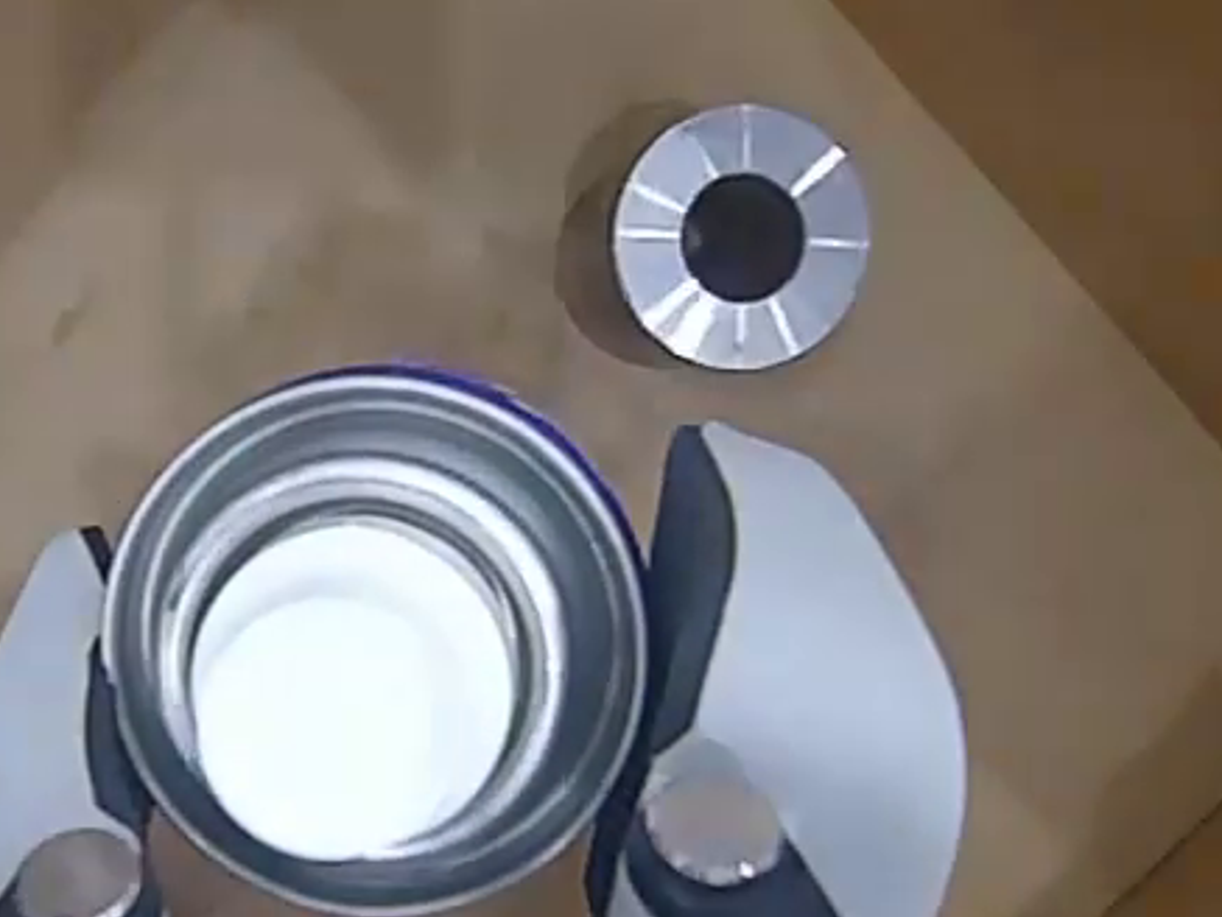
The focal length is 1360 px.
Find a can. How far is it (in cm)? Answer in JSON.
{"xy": [370, 608], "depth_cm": 10.0}
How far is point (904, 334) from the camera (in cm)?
25.6
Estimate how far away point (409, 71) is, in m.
0.245
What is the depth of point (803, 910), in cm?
8.3
